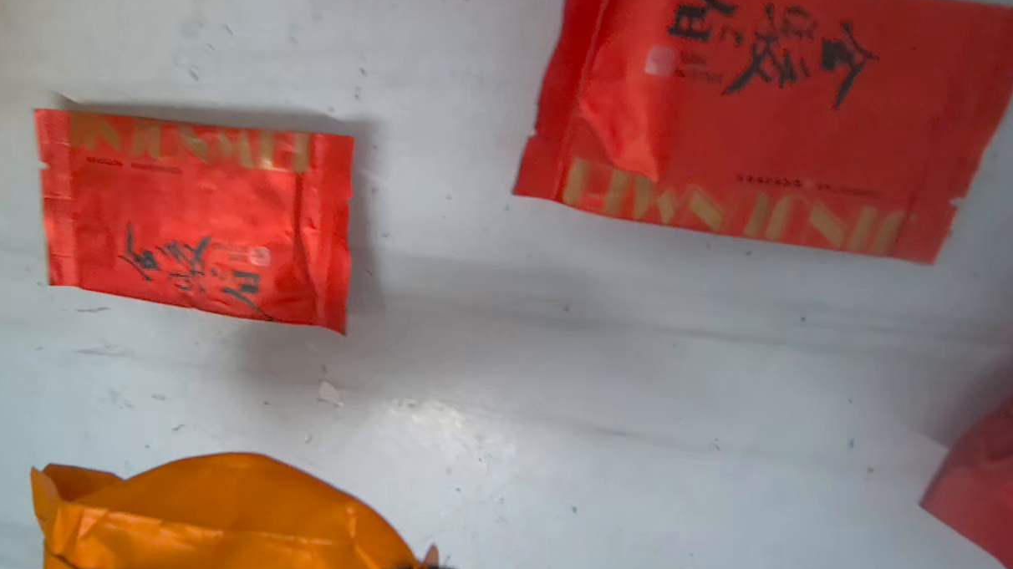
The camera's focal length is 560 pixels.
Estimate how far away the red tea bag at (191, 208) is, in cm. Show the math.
Physical size ≈ 5.3 cm
Edges: (183, 306), (199, 125)
Size in pixels = √((199 − 183)² + (306 − 125)²) = 182 px
Distance from the camera = focal length × physical size ÷ size in pixels = 560 × 5.3 ÷ 182 = 16.3 cm
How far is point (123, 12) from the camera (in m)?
0.172
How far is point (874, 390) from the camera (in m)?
0.151
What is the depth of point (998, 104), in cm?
12.9
